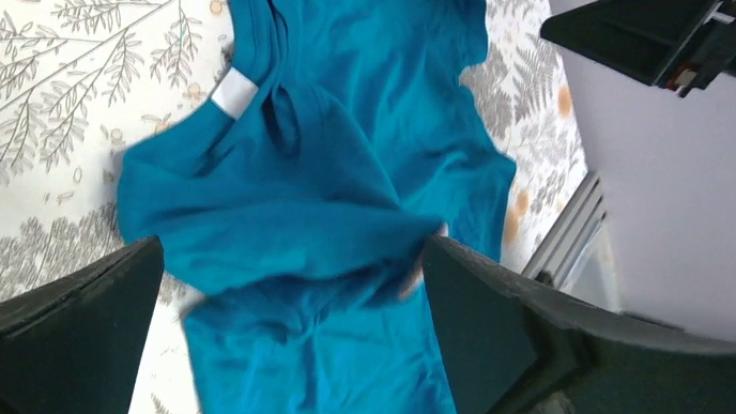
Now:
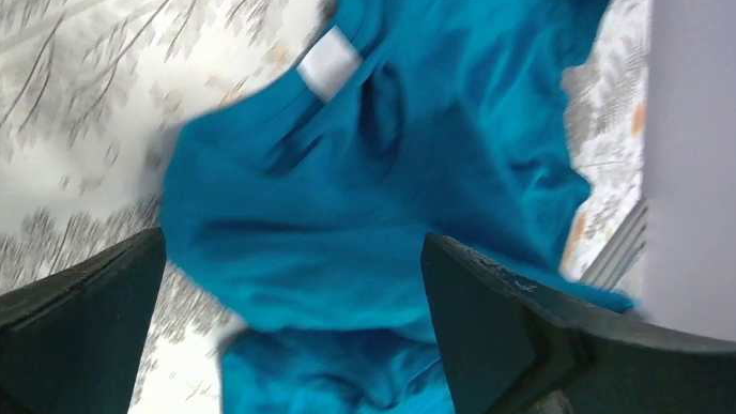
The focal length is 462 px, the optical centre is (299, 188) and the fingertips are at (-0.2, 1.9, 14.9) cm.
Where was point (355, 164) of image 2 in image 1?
[266, 163]
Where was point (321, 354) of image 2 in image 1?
[253, 306]
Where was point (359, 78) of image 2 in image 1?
[258, 100]
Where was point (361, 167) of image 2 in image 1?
[273, 165]
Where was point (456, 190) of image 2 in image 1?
[338, 170]
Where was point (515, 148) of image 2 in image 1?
[428, 138]
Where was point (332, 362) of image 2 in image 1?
[260, 309]
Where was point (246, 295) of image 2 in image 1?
[186, 264]
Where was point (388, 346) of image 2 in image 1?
[298, 289]
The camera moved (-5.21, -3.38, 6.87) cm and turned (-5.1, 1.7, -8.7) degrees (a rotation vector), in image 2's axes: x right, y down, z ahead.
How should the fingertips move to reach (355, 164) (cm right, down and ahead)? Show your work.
In image 1: (266, 163)
Lens distortion: small
With the camera's turn undone = (266, 163) rotated by (5.1, -1.7, 8.7) degrees = (259, 116)
Disparity in x = 259 - 355 = -96 px
Pixels from centre = 259 - 299 = -40 px
Depth = (focal length * move right - pixels from centre * move ahead) / disparity = (462 * (-5.21) - (-40) * 6.87) / (-96) = (-2407.02 - (-274.8)) / (-96) = -2132.22 / (-96) = 22.2 cm
Right of the camera = (x - centre x) * depth / focal length = (355 - 299) * 22.2 / 462 = 2.7 cm
Down from the camera = (y - centre y) * depth / focal length = (164 - 188) * 22.2 / 462 = -1.2 cm
Offset = (right, down, depth) - fingertips = (2.7, -1.2, 22.2) - (-0.2, 1.9, 14.9) = (2.9, -3.1, 7.3) cm
Between the fingers? no
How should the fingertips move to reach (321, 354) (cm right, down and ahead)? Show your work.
In image 1: (253, 306)
Lens distortion: small
With the camera's turn undone = (253, 306) rotated by (5.1, -1.7, 8.7) degrees = (226, 254)
Disparity in y = 254 - 354 = -100 px
Pixels from centre = 254 - 188 = 66 px
Depth = (focal length * move down - pixels from centre * move ahead) / disparity = (462 * (-3.38) - 66 * 6.87) / (-100) = (-1561.56 - 453.42) / (-100) = -2014.98 / (-100) = 20.1 cm
Right of the camera = (x - centre x) * depth / focal length = (321 - 299) * 20.1 / 462 = 1.0 cm
Down from the camera = (y - centre y) * depth / focal length = (354 - 188) * 20.1 / 462 = 7.2 cm
Offset = (right, down, depth) - fingertips = (1.0, 7.2, 20.1) - (-0.2, 1.9, 14.9) = (1.2, 5.3, 5.2) cm
Between the fingers? no
